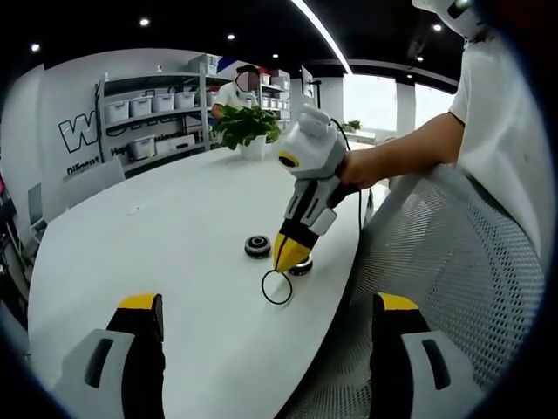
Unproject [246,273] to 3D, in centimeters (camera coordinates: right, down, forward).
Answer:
(-4.3, 9.0, 26.1)

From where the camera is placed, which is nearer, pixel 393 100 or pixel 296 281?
pixel 296 281

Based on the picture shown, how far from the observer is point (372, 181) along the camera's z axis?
0.766ft

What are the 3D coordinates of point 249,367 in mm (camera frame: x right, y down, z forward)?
(-26, 158, 138)

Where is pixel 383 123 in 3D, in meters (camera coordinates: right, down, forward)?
(3.246, -2.689, 4.392)

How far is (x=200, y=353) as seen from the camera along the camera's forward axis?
0.480 ft

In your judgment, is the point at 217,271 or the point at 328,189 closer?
the point at 328,189

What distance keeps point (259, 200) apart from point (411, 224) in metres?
0.365

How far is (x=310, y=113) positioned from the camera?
0.176m

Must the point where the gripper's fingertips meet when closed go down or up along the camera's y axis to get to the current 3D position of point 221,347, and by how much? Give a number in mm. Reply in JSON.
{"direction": "down", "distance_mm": 89}

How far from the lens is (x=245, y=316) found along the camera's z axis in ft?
0.645

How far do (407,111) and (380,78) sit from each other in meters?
1.295

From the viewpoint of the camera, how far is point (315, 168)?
0.646 feet

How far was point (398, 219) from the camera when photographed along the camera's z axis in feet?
0.862

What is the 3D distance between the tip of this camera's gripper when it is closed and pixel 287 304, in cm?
11.4

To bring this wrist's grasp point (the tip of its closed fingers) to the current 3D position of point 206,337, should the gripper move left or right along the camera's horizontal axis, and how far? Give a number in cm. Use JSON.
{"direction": "left", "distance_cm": 8.3}

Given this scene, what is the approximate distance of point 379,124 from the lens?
445.9cm

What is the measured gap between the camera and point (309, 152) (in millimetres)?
188

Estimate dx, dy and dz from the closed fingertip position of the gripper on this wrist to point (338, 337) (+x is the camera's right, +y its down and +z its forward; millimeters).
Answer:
(71, 88, 57)

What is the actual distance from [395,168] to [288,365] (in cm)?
28.6

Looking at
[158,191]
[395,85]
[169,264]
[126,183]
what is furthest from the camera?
[395,85]

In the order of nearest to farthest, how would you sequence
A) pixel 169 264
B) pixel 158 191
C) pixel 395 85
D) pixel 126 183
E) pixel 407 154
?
pixel 407 154, pixel 169 264, pixel 158 191, pixel 126 183, pixel 395 85

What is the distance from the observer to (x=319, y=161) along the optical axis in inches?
7.43

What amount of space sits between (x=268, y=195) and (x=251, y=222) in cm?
14.0

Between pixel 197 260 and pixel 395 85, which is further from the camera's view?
pixel 395 85

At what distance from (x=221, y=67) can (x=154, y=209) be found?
388.1cm

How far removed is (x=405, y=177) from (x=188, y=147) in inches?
102.00
